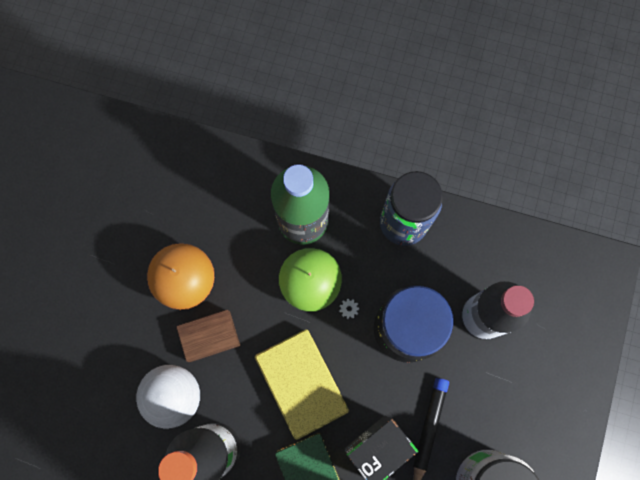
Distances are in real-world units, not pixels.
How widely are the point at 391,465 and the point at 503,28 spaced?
1.219 m

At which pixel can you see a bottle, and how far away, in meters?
(301,204), 0.745 meters

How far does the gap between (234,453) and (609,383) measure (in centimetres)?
45.5

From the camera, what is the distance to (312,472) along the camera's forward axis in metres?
0.803

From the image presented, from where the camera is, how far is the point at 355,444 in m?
0.782

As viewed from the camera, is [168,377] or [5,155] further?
[5,155]

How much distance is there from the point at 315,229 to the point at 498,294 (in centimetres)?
22.3

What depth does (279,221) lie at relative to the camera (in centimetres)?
81.6

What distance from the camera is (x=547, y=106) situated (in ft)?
5.264

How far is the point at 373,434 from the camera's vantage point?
0.748 metres

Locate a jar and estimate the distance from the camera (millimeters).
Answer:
(413, 324), 759 millimeters

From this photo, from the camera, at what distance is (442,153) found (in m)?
1.581

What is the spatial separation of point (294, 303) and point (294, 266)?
0.045 meters

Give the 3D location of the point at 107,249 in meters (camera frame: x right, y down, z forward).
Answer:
(-0.268, 0.012, 0.884)

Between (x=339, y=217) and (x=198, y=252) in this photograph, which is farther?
(x=339, y=217)

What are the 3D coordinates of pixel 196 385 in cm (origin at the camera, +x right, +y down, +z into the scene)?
(-14.2, 16.8, 80.7)

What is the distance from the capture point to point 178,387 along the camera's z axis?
0.784 metres

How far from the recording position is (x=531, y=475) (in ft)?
2.414
